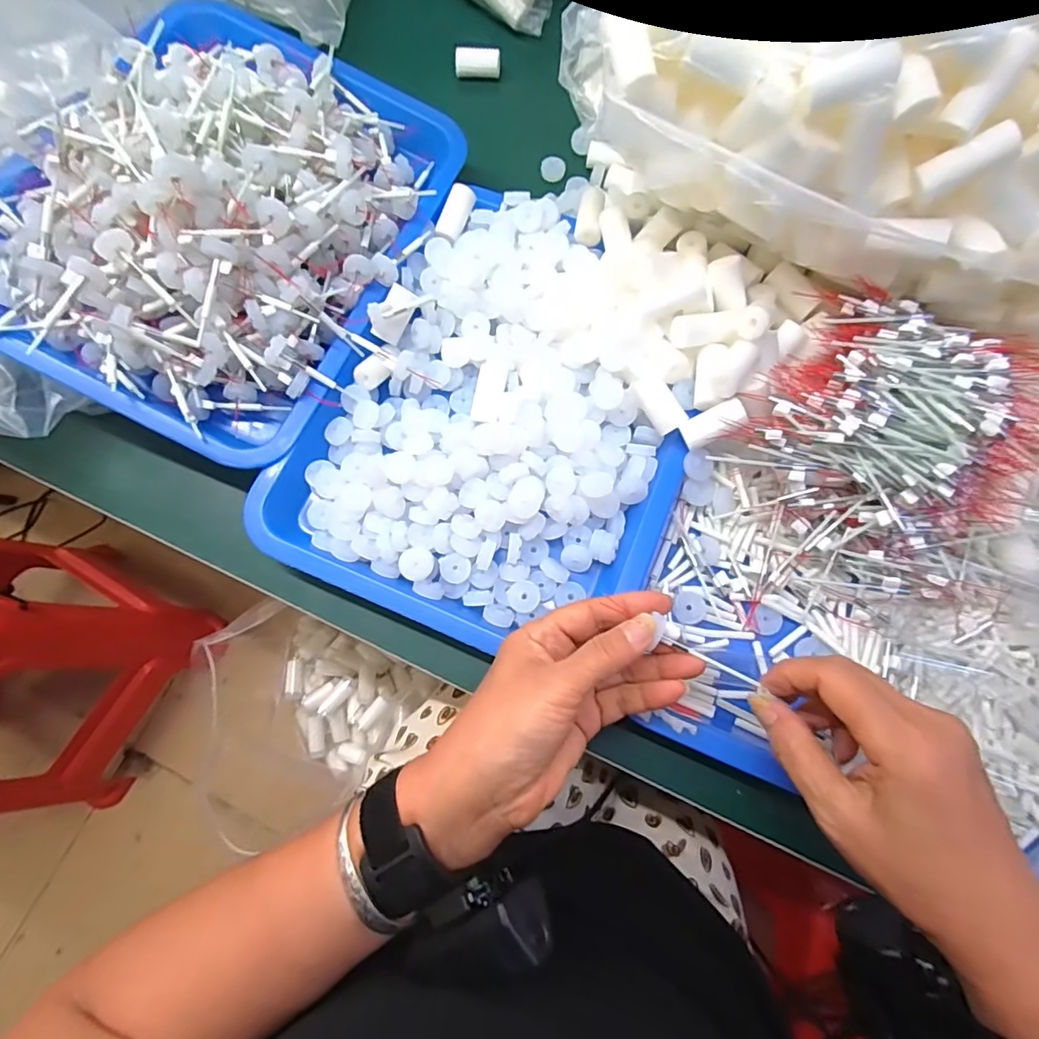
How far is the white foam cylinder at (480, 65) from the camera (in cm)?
48.4
